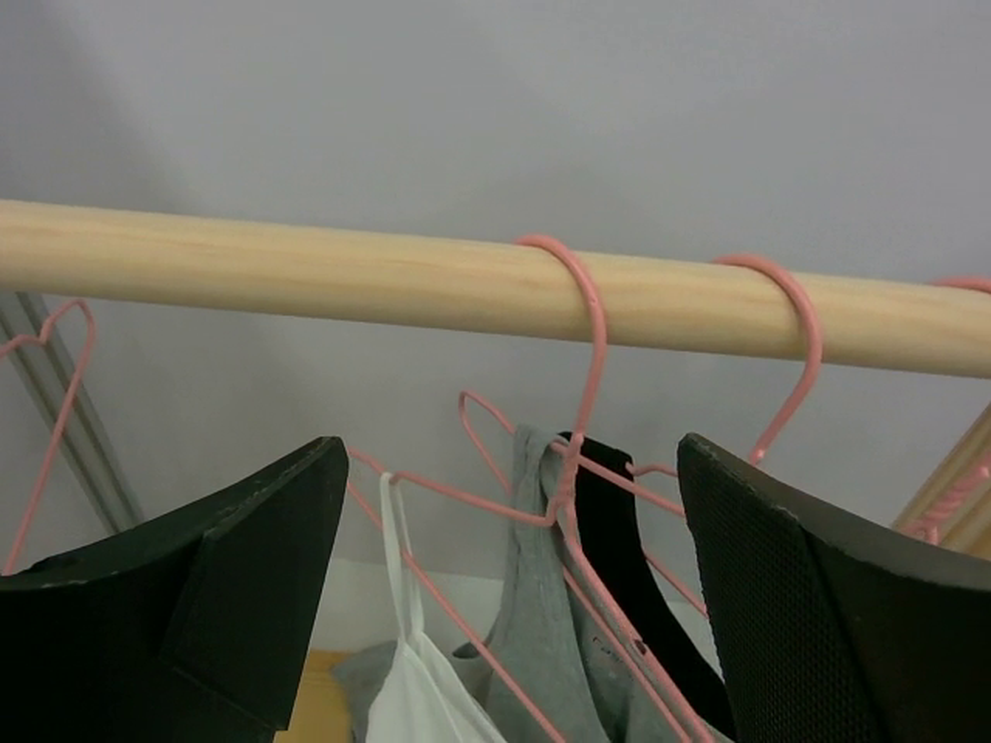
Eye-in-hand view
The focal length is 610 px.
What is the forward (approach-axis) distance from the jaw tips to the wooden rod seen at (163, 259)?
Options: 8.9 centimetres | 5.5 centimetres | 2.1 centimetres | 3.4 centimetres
5.5 centimetres
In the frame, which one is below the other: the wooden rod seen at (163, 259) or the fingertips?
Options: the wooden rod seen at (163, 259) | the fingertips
the fingertips
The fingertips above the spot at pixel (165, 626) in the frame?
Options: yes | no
yes
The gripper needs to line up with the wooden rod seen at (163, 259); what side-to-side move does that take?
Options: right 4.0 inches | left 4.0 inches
left 4.0 inches
